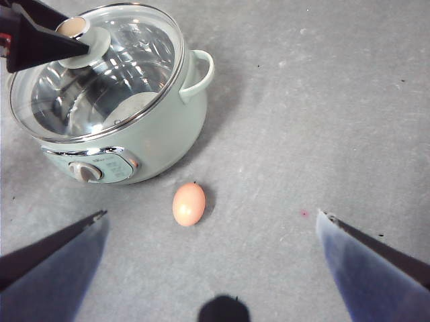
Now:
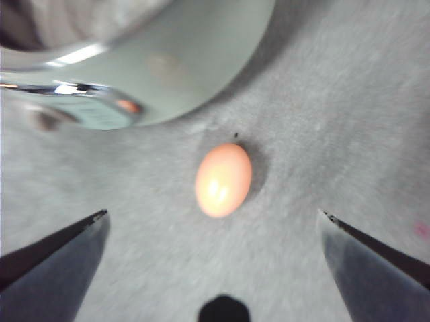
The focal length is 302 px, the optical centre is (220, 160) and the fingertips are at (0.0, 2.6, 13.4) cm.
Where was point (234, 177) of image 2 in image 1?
[195, 198]
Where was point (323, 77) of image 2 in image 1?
[239, 145]
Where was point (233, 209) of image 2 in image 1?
[197, 222]
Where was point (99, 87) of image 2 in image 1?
[119, 148]
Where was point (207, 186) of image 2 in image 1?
[179, 208]
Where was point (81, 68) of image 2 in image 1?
[107, 139]
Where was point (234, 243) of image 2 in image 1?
[200, 245]
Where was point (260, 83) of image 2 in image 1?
[205, 153]
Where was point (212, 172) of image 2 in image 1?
[182, 199]
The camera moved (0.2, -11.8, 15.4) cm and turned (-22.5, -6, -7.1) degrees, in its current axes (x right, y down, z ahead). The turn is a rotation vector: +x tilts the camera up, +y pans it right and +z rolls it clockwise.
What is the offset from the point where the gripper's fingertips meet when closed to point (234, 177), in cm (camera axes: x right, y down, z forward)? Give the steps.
Match in image 1: (195, 198)
Lens distortion: small
Corrected for the turn = (195, 198) rotated by (22.5, 6, 7.1) degrees = (230, 76)
Shift in y = 76 − 177 = -101 px
Pixels from centre = 76 − 160 = -84 px
Depth = (focal length × move down − pixels from centre × move ahead) ÷ shift = (302 × (-11.8) − (-84) × 15.4) ÷ (-101) = (-3563.6 − (-1293.6)) ÷ (-101) = -2270 ÷ (-101) = 22.5 cm
Right of the camera = (x − centre x) × depth ÷ focal length = (234 − 220) × 22.5 ÷ 302 = 1.0 cm
Down from the camera = (y − centre y) × depth ÷ focal length = (177 − 160) × 22.5 ÷ 302 = 1.3 cm
Offset = (right, down, depth) − fingertips = (1.0, 1.3, 22.5) − (0.0, 2.6, 13.4) = (1.0, -1.3, 9.1) cm
Would closing now pinch that exact spot? no
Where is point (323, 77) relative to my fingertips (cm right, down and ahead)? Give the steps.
Match in image 1: (239, 145)
Lens distortion: small
Corrected for the turn = (239, 145) rotated by (22.5, 6, 7.1) degrees = (285, 21)
Shift in y = 21 − 77 = -56 px
Pixels from centre = 21 − 160 = -139 px
Depth = (focal length × move down − pixels from centre × move ahead) ÷ shift = (302 × (-11.8) − (-139) × 15.4) ÷ (-56) = (-3563.6 − (-2140.6)) ÷ (-56) = -1423 ÷ (-56) = 25.4 cm
Right of the camera = (x − centre x) × depth ÷ focal length = (323 − 220) × 25.4 ÷ 302 = 8.7 cm
Down from the camera = (y − centre y) × depth ÷ focal length = (77 − 160) × 25.4 ÷ 302 = -7.0 cm
Offset = (right, down, depth) − fingertips = (8.7, -7.0, 25.4) − (0.0, 2.6, 13.4) = (8.7, -9.6, 12.0) cm
Would closing now pinch that exact spot? no
